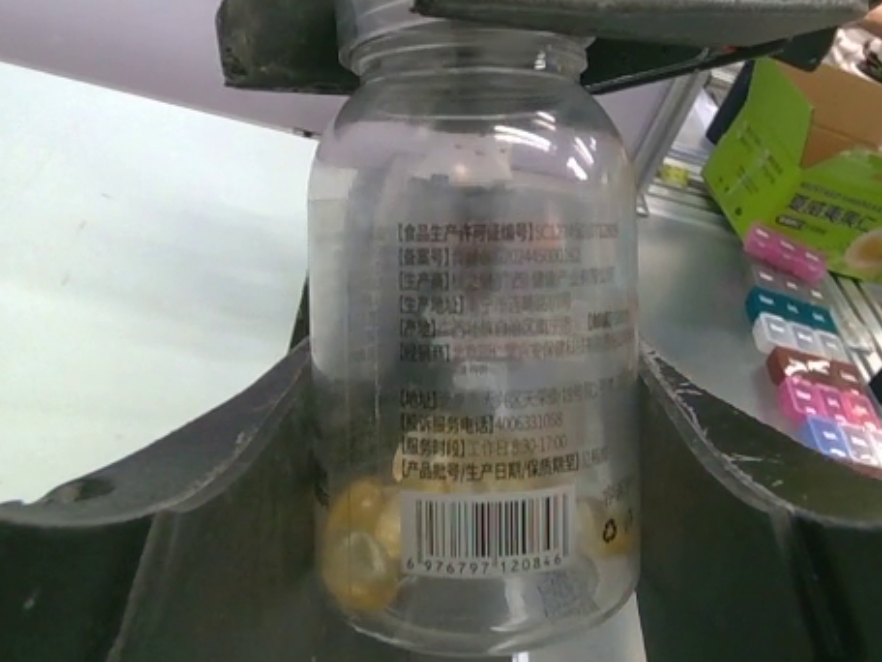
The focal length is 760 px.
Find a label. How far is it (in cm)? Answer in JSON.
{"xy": [496, 535], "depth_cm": 9.7}
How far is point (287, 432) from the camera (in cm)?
9.8
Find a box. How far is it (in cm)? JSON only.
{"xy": [797, 167], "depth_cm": 79.8}
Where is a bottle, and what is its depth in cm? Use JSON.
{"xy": [474, 192], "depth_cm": 10.0}
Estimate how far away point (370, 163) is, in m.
0.107
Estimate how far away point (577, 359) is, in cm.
10.4
